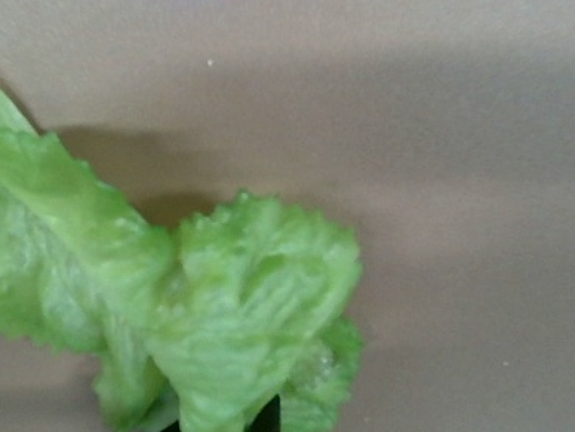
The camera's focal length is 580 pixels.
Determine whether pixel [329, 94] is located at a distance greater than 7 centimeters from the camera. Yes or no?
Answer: yes
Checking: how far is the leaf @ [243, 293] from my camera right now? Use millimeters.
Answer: Looks like 124 millimeters.
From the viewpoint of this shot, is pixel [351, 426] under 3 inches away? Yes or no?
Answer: no
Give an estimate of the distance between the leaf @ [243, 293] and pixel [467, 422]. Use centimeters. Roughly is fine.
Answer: Just about 9 centimeters.
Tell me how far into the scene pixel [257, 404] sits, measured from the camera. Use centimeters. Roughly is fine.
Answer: Roughly 12 centimeters.
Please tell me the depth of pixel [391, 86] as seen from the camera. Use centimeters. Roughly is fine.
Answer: It's about 14 centimeters away.
